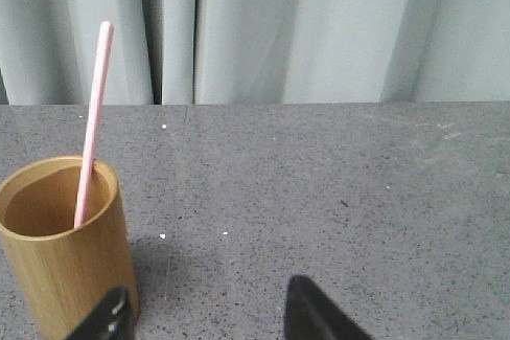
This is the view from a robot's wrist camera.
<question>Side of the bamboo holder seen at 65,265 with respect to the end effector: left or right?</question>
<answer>I'd say left.</answer>
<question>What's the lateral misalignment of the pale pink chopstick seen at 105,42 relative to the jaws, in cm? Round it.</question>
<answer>Estimate: 7cm left.</answer>
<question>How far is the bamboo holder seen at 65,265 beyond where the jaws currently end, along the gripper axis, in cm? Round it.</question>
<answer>About 17cm.</answer>
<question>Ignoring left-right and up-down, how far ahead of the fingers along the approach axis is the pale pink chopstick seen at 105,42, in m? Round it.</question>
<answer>Still 0.25m.</answer>
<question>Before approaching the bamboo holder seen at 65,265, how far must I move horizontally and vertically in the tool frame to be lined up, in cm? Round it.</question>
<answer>Go 9cm left and 9cm down.</answer>
